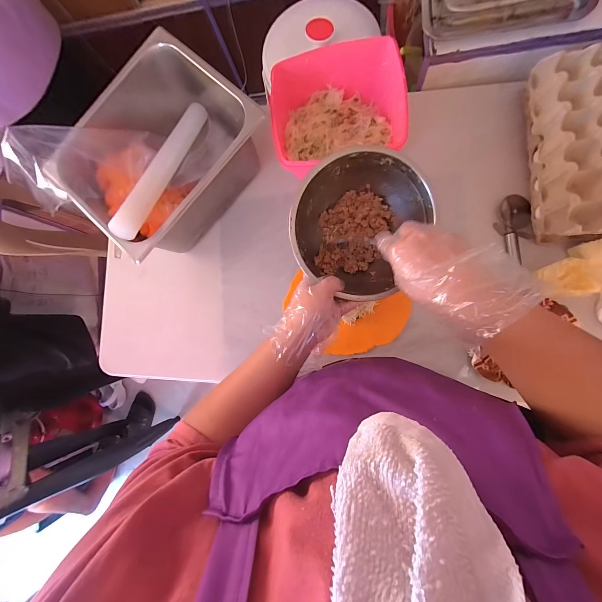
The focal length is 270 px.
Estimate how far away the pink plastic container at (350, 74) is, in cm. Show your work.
Endpoints: (271, 124), (406, 85)
True size ≈ 25.3 cm
Apparent size = sqrt((406 - 271)^2 + (124 - 85)^2) = 141 px
Distance from the camera = focal length * true size / apparent size = 270 * 25.3 / 141 = 48.4 cm
